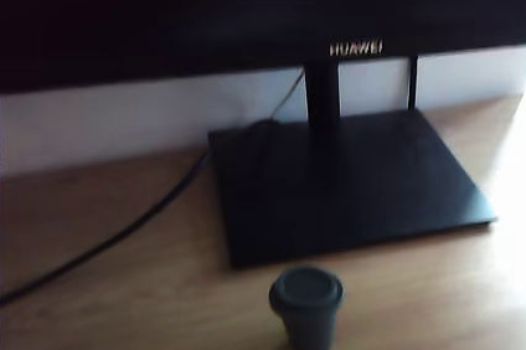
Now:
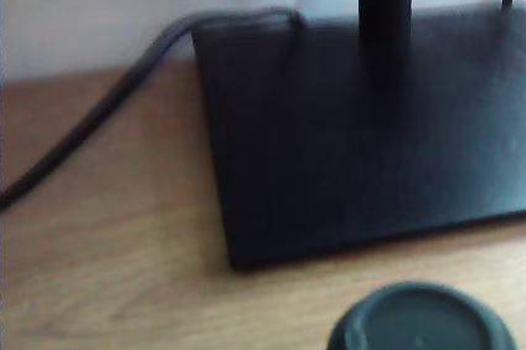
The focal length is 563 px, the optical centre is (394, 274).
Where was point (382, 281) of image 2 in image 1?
hidden
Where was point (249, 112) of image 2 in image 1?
[243, 183]
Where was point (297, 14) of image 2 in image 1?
[273, 118]
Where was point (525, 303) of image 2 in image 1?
[379, 282]
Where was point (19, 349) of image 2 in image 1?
[130, 303]
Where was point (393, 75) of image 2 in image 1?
[328, 159]
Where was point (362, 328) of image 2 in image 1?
[284, 280]
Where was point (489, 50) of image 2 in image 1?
[388, 143]
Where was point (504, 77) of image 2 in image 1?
[393, 161]
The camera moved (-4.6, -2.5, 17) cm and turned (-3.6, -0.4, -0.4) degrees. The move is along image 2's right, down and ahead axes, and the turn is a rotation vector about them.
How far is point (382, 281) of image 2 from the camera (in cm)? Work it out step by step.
Match in image 1: hidden, so can't triangulate
Depth ≈ 17.5 cm
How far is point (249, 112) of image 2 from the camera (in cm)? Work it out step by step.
Match in image 1: (243, 183)
Lens distortion: small
Without the rotation = (243, 183) rotated by (3.6, 0.4, 0.4) degrees = (246, 145)
Shift in y = 145 - 112 = 33 px
Pixels from centre = 145 - 274 = -129 px
Depth = (focal length · move down - pixels from centre · move ahead) / shift = (563 · (-2.5) - (-129) · 17) / 33 = (-1407.5 - (-2193)) / 33 = 785.5 / 33 = 23.8 cm
